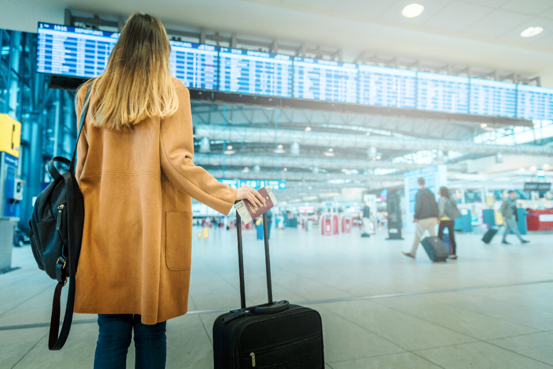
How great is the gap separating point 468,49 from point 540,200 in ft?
53.6

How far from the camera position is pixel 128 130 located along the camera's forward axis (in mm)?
1164

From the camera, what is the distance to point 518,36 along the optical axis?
4793 mm

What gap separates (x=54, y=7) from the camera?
4055 mm

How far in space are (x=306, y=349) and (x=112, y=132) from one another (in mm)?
1131

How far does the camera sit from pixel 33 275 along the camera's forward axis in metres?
4.84

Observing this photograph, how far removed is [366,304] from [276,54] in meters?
3.37

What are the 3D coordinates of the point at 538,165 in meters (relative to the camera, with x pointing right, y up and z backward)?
(15.25, 1.12, -19.56)

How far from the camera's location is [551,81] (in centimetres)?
641

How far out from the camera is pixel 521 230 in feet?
44.0

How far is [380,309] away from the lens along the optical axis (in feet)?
9.48

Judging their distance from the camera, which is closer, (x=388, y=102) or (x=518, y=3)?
(x=518, y=3)

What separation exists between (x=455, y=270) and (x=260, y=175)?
1800 cm

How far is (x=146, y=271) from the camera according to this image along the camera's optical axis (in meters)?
1.08

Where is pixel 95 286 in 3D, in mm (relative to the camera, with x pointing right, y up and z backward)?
(-589, -334, -1096)

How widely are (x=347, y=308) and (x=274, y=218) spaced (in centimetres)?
2629

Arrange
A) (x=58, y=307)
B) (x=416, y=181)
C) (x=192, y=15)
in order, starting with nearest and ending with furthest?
(x=58, y=307) < (x=192, y=15) < (x=416, y=181)

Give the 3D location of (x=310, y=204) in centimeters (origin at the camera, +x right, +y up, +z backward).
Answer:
(364, -221, -3625)

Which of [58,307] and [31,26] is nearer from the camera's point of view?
[58,307]

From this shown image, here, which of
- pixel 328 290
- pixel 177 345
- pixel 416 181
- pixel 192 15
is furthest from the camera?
pixel 416 181

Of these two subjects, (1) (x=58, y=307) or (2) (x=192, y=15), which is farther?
(2) (x=192, y=15)

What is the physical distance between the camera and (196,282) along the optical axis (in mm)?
4238

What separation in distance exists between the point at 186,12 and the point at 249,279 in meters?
3.49
